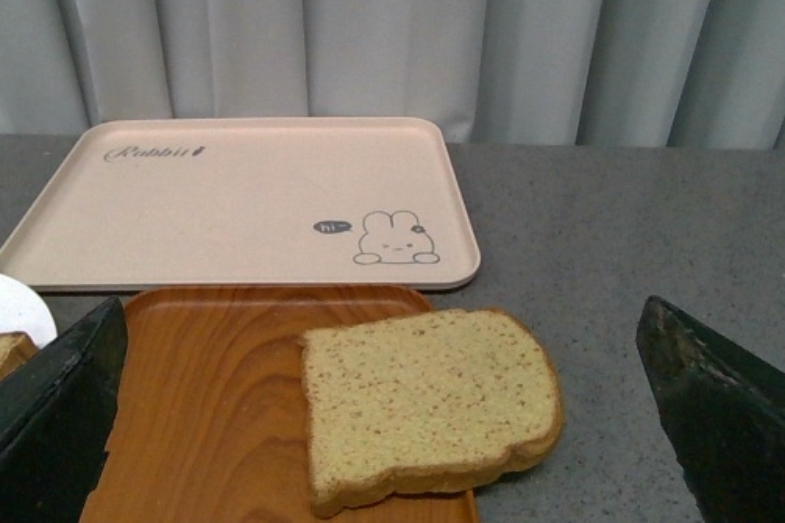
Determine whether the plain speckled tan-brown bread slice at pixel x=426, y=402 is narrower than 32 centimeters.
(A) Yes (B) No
A
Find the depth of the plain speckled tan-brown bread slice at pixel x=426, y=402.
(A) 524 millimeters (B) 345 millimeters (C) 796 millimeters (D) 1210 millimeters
B
